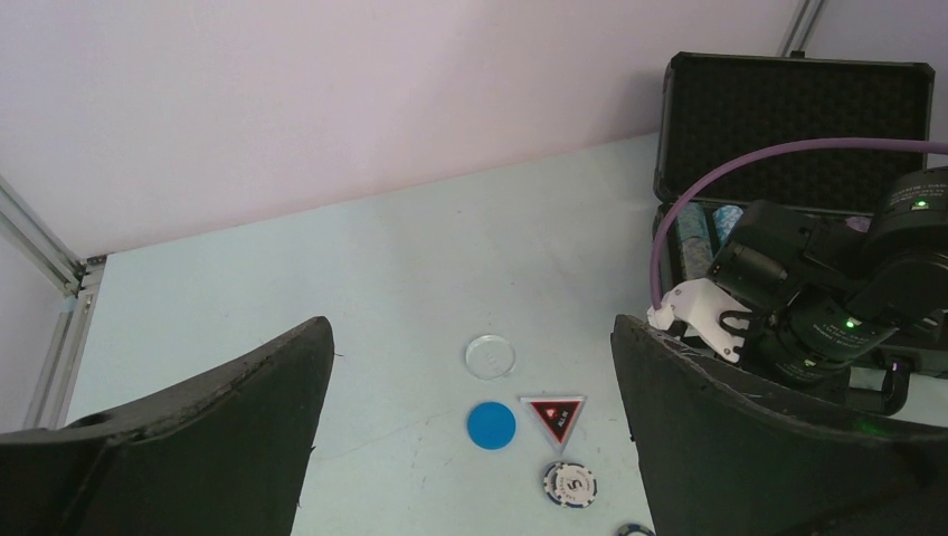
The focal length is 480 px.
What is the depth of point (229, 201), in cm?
69.3
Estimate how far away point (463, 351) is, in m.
0.558
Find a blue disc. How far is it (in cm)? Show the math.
Pixel: (492, 424)
Opposite edges: (467, 426), (514, 426)
Span in the image = 514 - 467 = 47 px
Real span ≈ 4.8 cm
Distance = focal length · real span / span in the image = 480 · 4.8 / 47 = 49.0 cm
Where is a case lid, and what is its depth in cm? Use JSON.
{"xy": [748, 103], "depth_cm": 64.4}
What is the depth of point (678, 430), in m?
0.100
